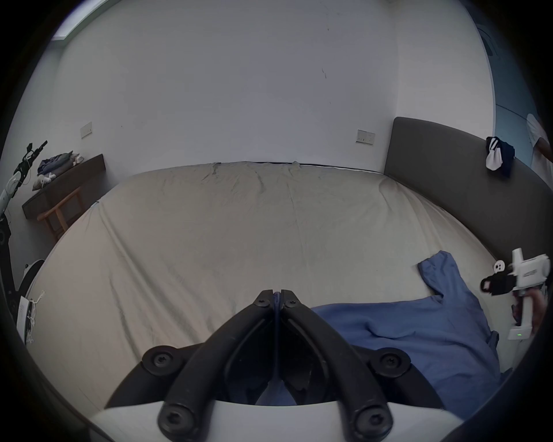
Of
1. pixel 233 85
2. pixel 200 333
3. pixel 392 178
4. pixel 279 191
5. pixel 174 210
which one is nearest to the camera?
pixel 200 333

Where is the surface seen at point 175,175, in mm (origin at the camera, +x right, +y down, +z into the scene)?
(-569, -262, 783)

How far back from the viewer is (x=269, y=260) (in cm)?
33.7

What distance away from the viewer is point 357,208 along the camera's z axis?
0.562 metres

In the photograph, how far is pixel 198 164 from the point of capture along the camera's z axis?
3.117 ft

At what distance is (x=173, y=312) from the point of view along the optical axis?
8.36 inches

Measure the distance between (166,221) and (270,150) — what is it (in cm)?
78.4

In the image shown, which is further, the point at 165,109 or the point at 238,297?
the point at 165,109

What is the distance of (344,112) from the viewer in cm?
89.5

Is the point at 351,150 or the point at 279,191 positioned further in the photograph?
the point at 351,150

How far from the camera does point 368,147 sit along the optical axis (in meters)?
1.058

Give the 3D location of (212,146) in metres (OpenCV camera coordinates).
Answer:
(-0.405, -0.470, 0.909)

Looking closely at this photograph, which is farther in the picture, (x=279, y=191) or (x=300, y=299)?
(x=279, y=191)

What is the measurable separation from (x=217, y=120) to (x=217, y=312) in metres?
0.999

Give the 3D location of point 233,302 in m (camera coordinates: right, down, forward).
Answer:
(-0.074, 0.136, 0.250)

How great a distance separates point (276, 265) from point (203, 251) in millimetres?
165

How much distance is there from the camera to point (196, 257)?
1.070 ft

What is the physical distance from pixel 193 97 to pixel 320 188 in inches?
35.65

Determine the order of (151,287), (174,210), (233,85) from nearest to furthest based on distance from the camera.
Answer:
(151,287) → (174,210) → (233,85)

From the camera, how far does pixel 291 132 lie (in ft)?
3.096

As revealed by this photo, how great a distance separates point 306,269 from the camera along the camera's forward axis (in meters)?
0.322

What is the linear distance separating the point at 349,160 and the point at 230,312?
4.049 feet

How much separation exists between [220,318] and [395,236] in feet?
1.678
